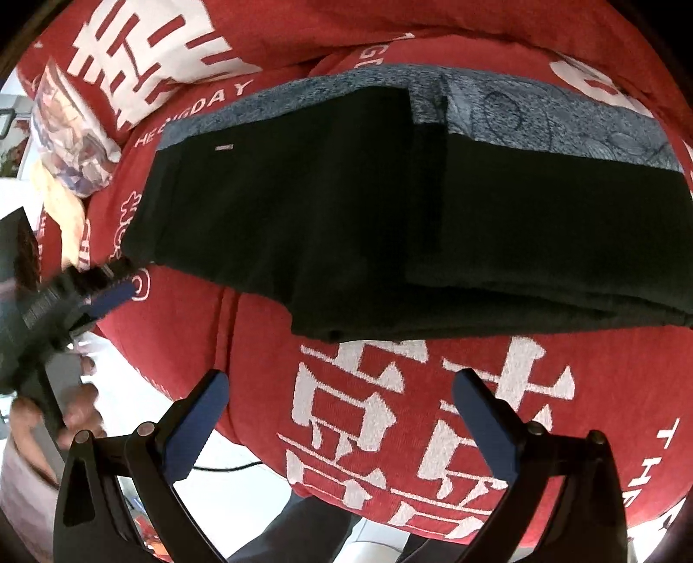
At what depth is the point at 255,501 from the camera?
2.874 ft

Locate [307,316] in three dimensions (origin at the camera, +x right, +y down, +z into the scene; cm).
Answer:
(-2.0, 1.3, 16.5)

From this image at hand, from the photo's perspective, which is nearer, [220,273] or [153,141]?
[220,273]

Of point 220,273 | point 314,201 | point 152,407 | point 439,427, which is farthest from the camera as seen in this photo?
point 152,407

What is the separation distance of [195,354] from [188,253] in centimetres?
11.3

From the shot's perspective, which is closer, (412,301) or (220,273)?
(412,301)

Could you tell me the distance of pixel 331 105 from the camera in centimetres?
17.6

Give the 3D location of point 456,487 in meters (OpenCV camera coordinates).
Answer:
(0.087, 0.143, 0.146)

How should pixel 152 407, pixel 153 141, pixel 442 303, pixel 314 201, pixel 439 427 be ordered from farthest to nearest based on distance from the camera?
pixel 152 407 > pixel 153 141 > pixel 314 201 > pixel 439 427 > pixel 442 303

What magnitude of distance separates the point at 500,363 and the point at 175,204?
12.90 inches

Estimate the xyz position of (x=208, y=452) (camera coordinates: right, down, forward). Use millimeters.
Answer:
(-621, 744, 999)

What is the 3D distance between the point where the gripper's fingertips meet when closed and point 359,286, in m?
0.046

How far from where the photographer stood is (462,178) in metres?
0.116

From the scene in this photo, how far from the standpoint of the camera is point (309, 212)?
0.595 ft

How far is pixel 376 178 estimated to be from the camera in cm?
15.4

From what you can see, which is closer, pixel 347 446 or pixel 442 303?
pixel 442 303

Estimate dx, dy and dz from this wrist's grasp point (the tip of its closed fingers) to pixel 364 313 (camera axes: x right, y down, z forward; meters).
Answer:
(0.013, -0.026, 0.019)

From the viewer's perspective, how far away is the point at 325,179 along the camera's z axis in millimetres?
176

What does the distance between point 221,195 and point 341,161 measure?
4.75 inches

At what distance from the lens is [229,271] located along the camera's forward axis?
0.679 ft

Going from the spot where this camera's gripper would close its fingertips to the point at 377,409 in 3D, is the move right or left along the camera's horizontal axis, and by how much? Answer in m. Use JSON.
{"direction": "right", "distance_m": 0.025}

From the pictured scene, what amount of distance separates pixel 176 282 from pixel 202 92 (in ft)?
0.995

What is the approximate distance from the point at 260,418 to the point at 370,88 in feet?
0.977

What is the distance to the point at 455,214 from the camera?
0.114 m

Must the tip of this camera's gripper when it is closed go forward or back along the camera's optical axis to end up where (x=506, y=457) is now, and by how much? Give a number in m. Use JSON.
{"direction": "back", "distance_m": 0.071}

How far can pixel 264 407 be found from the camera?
22.1 centimetres

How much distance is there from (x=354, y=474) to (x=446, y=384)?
110 millimetres
